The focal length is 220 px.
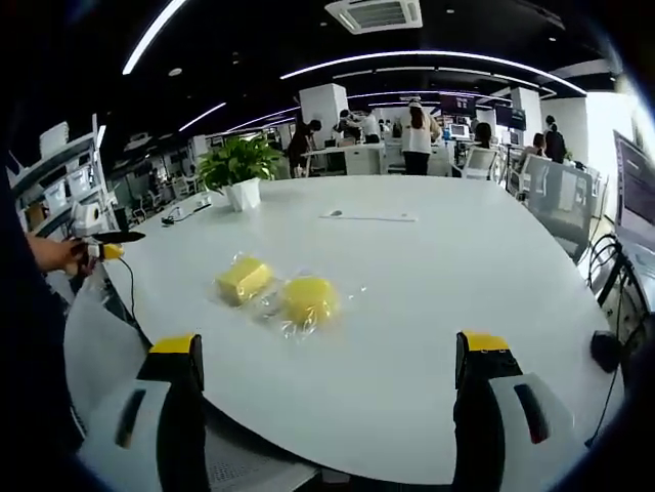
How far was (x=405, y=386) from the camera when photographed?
0.623 ft

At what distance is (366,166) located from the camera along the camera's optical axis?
3.102 m

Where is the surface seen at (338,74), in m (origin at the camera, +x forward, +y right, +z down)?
(4.154, 0.218, -4.130)

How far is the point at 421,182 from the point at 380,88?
19.554 ft

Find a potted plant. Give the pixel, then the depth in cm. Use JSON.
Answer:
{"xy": [241, 169], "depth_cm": 78.0}

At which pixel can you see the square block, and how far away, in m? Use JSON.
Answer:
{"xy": [244, 278], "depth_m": 0.359}

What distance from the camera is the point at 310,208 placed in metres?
0.760

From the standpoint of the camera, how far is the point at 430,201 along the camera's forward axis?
2.190 ft

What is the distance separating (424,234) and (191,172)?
7.067m

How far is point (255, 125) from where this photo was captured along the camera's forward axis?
17.735 ft

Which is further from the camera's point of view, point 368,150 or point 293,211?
point 368,150

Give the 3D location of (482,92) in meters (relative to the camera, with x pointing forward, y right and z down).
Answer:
(3.994, 4.546, -4.417)

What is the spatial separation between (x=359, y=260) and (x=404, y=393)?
27.7 cm

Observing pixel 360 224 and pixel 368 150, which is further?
pixel 368 150

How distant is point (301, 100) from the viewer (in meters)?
4.959

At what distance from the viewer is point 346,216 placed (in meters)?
0.645

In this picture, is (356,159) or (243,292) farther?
(356,159)

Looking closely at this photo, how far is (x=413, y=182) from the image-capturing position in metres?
0.901

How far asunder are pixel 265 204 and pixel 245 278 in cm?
61.2

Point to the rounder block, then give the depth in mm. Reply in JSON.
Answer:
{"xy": [309, 299], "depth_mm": 305}
